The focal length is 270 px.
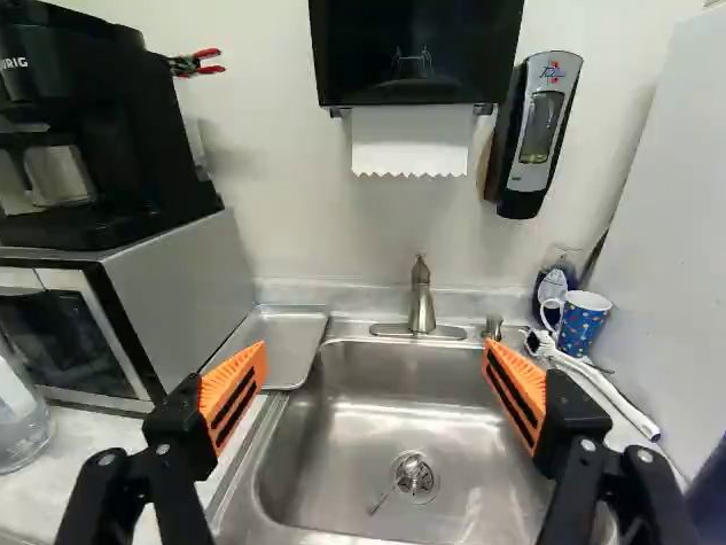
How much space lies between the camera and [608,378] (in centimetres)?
55.8

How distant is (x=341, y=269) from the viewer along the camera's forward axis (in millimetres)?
807

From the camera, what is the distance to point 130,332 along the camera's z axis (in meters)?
0.450

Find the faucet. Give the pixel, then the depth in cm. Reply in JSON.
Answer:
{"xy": [422, 298], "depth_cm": 66.3}

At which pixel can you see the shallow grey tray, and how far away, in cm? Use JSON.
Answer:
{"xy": [296, 343], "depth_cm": 69.4}

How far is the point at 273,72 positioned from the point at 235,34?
0.099 m

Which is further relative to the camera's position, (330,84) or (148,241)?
(148,241)

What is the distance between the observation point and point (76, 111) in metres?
0.419

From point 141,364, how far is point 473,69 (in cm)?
70.7

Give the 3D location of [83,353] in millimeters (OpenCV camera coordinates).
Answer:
(-463, 135, 454)

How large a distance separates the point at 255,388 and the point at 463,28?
0.500m

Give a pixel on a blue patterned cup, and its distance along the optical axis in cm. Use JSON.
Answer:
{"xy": [580, 325], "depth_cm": 57.9}

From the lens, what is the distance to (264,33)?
587mm

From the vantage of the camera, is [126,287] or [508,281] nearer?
[126,287]

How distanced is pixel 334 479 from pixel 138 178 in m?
0.719

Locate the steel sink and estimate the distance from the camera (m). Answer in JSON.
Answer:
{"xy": [341, 458], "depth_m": 0.639}

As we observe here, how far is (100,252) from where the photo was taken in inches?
16.56

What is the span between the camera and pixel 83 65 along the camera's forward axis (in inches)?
15.24

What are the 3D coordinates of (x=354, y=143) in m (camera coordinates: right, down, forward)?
(-0.013, -0.222, 0.485)

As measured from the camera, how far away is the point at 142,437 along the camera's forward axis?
0.488 m
